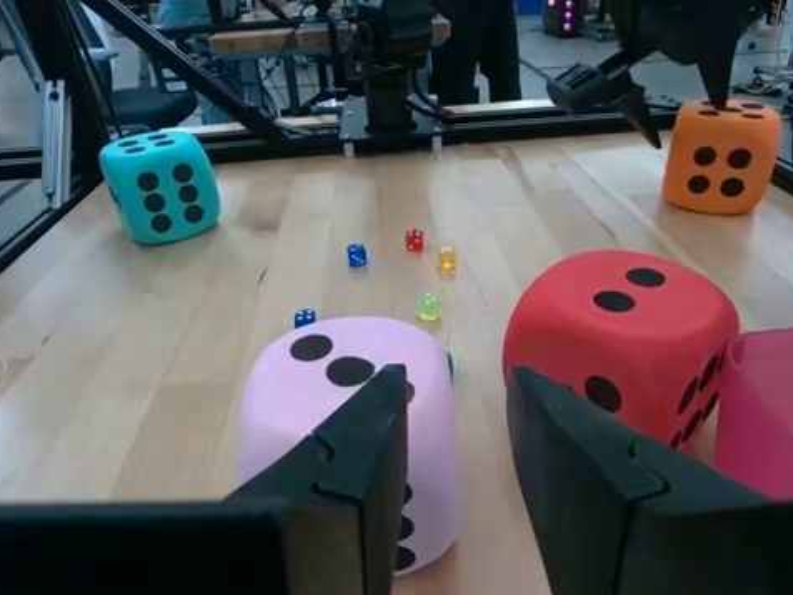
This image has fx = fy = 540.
Q1. If you swept your eyes up from the bottom edge of the picture, which of the small red die seen at (412,239) or the orange die seen at (723,140) would you come to first?
[A] the orange die [B] the small red die
A1. B

Q2. To swap the places of the small red die seen at (412,239) and the orange die seen at (723,140), which way in the image must the small red die seen at (412,239) move, left or right?
[A] left [B] right
A2. B

Q3. Someone faces the lens and wants the small red die seen at (412,239). Starting from the orange die seen at (723,140), which way should they reach, their left or right?
[A] right [B] left
A3. A

